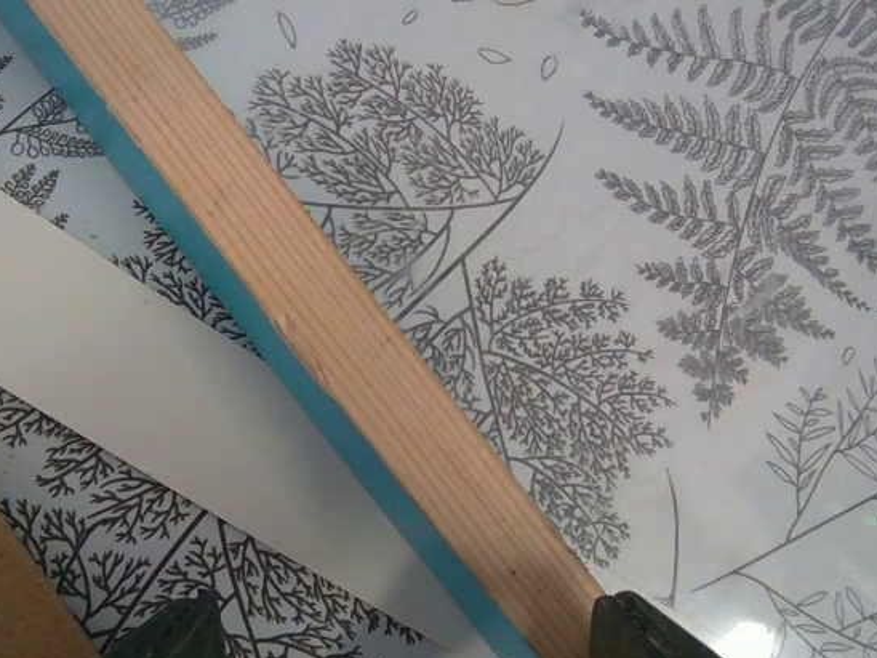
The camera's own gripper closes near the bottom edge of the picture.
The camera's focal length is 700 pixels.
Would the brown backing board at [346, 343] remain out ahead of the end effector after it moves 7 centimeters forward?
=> no
